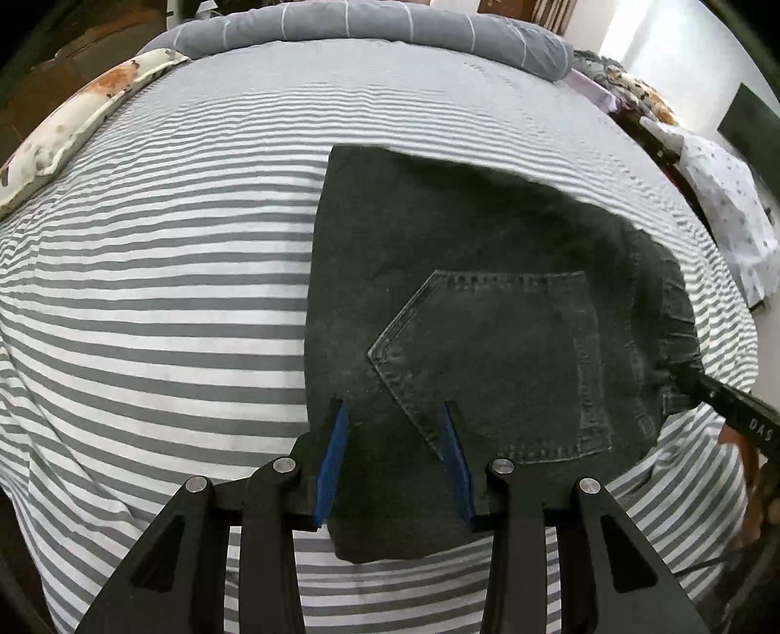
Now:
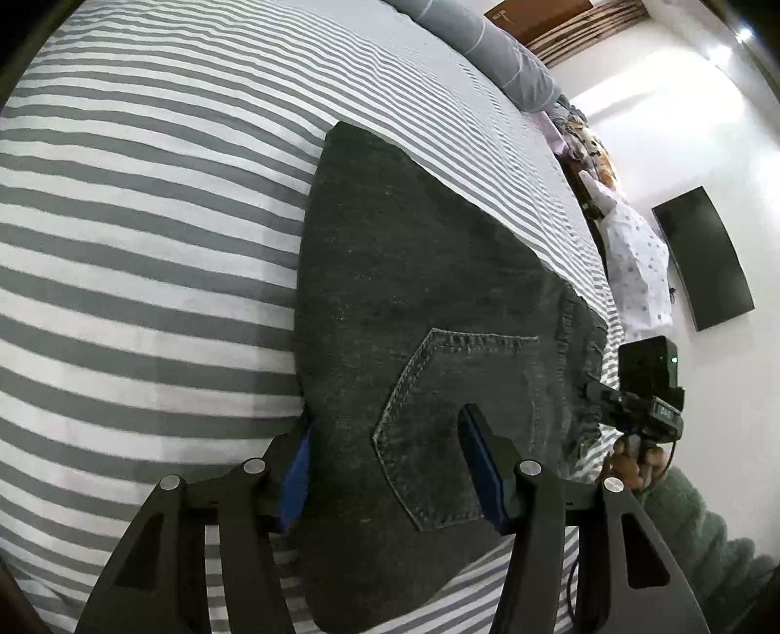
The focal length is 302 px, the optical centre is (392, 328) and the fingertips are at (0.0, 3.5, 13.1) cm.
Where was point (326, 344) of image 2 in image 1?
[320, 296]
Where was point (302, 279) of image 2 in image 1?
[312, 264]
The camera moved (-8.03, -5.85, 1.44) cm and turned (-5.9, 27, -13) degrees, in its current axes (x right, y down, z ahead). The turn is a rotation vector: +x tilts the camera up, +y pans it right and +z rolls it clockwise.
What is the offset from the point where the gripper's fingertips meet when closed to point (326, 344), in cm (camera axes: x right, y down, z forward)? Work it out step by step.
In image 1: (320, 296)
Lens distortion: small
Corrected for the turn = (320, 296) rotated by (5.9, -27, 13) degrees = (150, 211)
Parallax in x = 150 − 326 = -176 px
Pixels from centre = 150 − 392 = -242 px
Depth = (focal length × move right − pixels from centre × move ahead) ÷ parallax = (302 × (-8.03) − (-242) × 1.44) ÷ (-176) = (-2425.06 − (-348.48)) ÷ (-176) = -2076.58 ÷ (-176) = 11.8 cm
Right of the camera = (x − centre x) × depth ÷ focal length = (326 − 392) × 11.8 ÷ 302 = -2.6 cm
Down from the camera = (y − centre y) × depth ÷ focal length = (344 − 328) × 11.8 ÷ 302 = 0.6 cm
Offset = (right, down, depth) − fingertips = (-2.6, 0.6, 11.8) − (0.0, 3.5, 13.1) = (-2.6, -2.9, -1.3) cm
Would the fingertips close on that exact spot? no
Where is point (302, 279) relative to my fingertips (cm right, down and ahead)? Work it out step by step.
In image 1: (312, 264)
Lens distortion: small
Corrected for the turn = (312, 264) rotated by (5.9, -27, 13) degrees = (145, 165)
Parallax in x = 145 − 302 = -157 px
Pixels from centre = 145 − 392 = -247 px
Depth = (focal length × move right − pixels from centre × move ahead) ÷ parallax = (302 × (-8.03) − (-247) × 1.44) ÷ (-157) = (-2425.06 − (-355.68)) ÷ (-157) = -2069.38 ÷ (-157) = 13.2 cm
Right of the camera ≈ -4.1 cm
Down from the camera ≈ -2.2 cm
Offset = (right, down, depth) − fingertips = (-4.1, -2.2, 13.2) − (0.0, 3.5, 13.1) = (-4.1, -5.7, 0.1) cm
Would the fingertips close on that exact spot? no
